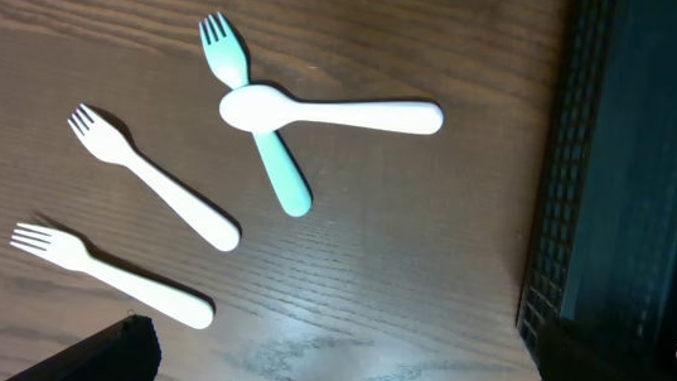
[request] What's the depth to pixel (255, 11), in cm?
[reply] 29.8 cm
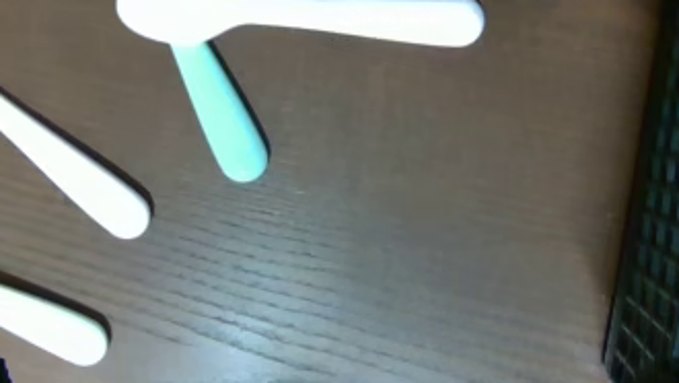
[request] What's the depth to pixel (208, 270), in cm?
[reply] 30.9 cm
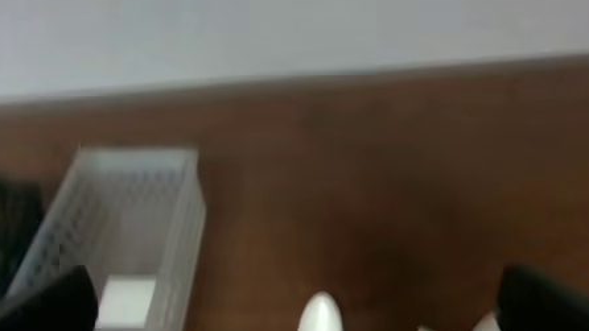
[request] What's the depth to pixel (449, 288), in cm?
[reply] 39.8 cm
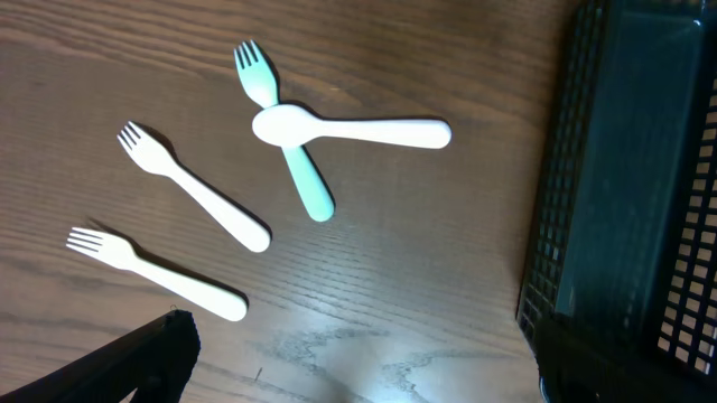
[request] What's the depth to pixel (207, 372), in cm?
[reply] 32.1 cm
